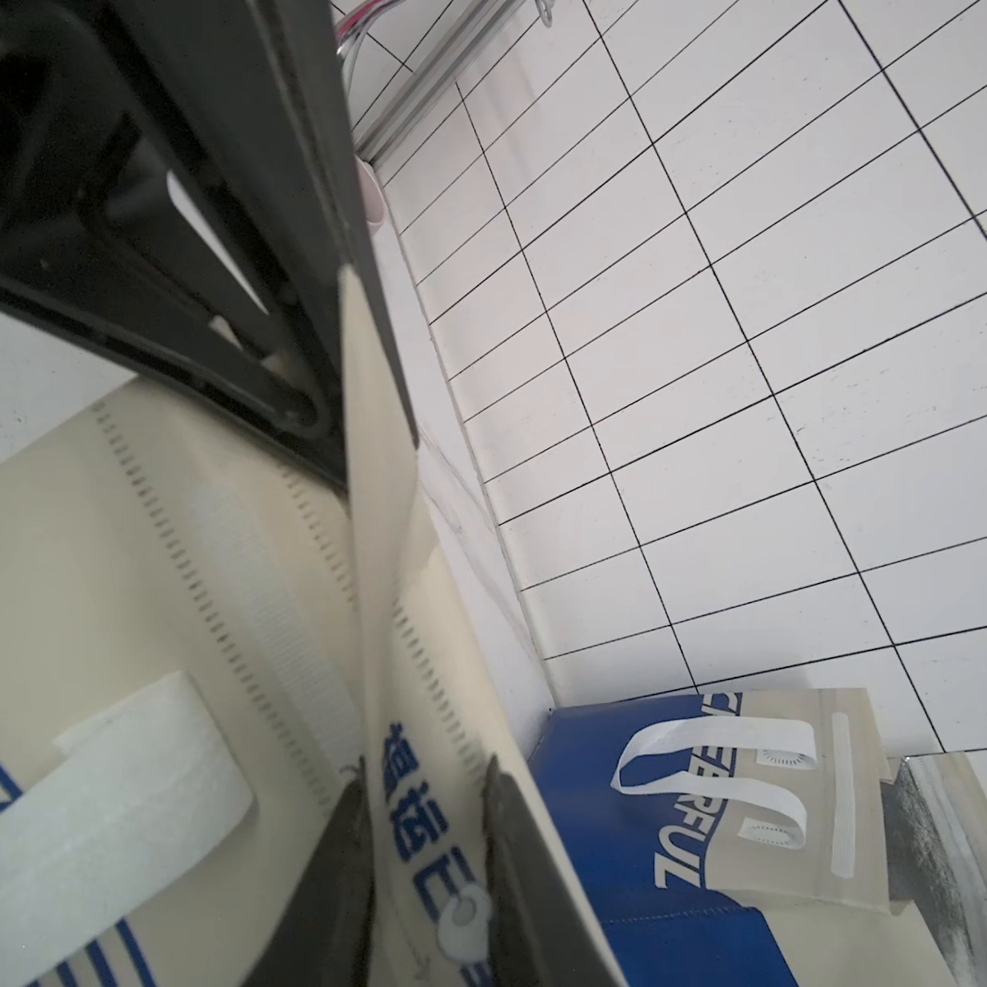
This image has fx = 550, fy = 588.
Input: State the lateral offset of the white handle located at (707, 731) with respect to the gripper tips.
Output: right by 20.4 centimeters
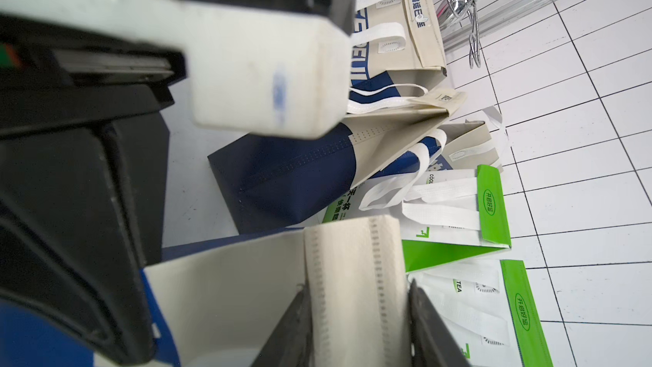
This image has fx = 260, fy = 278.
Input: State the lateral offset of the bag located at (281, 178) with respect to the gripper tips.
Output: left by 8.1 centimeters
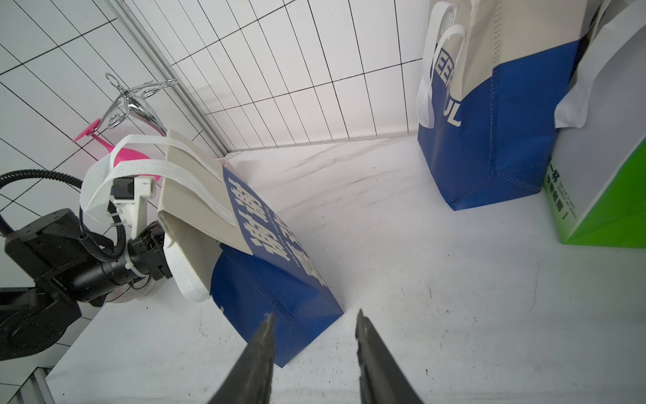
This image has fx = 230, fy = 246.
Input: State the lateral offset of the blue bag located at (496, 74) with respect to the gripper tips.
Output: right by 18.2 centimeters
